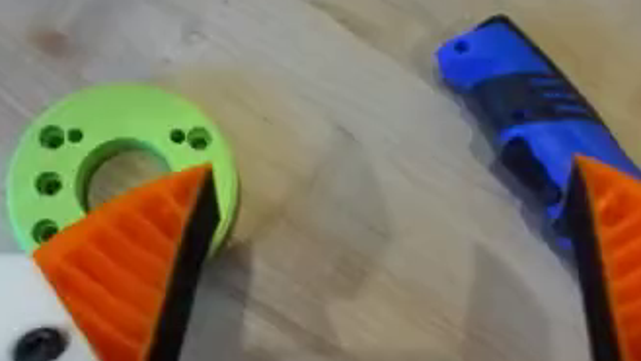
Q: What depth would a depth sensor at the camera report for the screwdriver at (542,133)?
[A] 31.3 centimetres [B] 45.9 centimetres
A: [A]
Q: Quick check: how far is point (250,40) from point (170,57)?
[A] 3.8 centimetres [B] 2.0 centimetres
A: [A]
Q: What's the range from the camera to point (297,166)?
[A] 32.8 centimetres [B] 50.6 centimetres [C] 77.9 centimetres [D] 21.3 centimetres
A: [A]
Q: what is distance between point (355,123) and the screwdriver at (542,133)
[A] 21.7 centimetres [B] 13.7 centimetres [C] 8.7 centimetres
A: [C]
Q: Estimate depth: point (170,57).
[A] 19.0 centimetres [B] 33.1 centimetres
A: [B]
